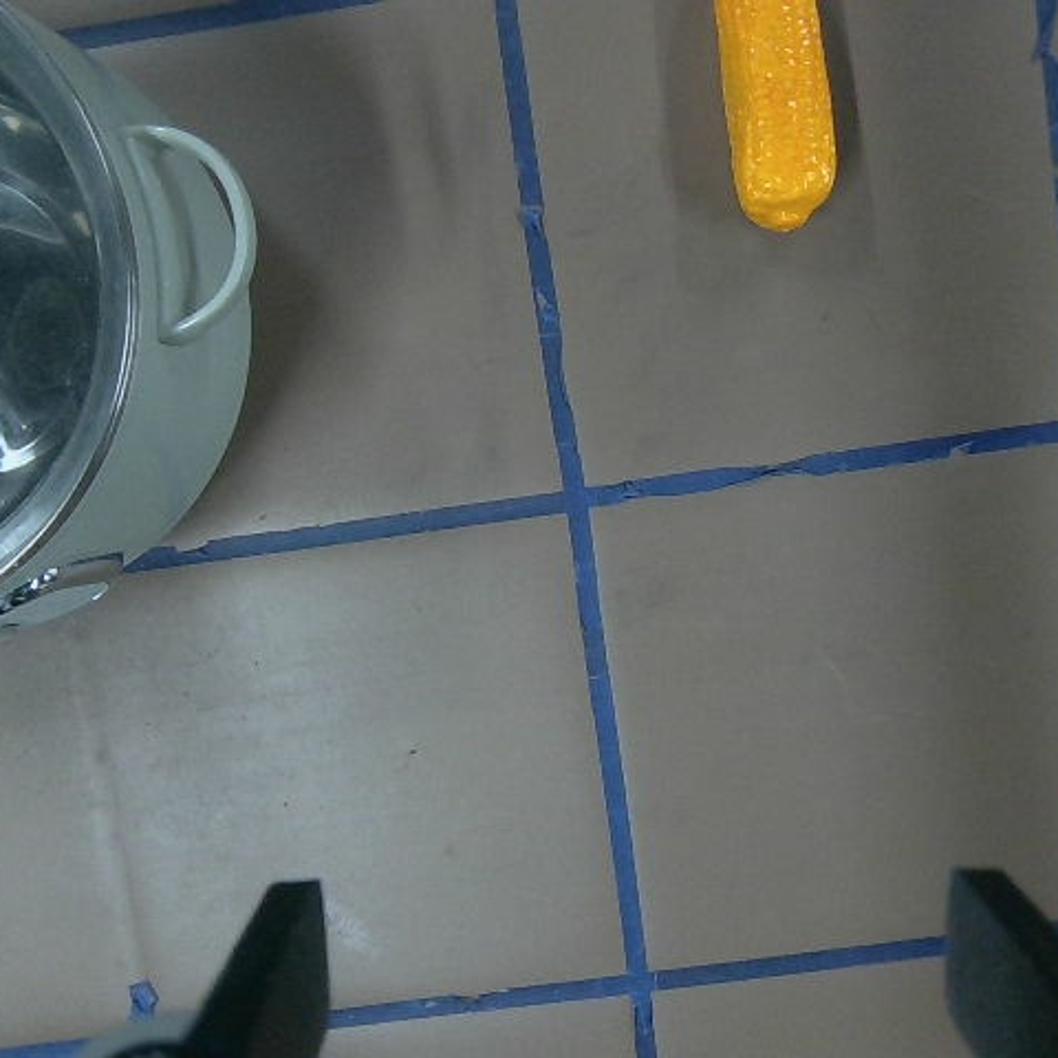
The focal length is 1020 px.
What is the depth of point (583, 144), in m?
0.46
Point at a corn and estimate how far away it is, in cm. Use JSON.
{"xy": [772, 38], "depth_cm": 41.5}
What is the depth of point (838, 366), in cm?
46.3
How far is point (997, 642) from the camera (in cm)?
47.3
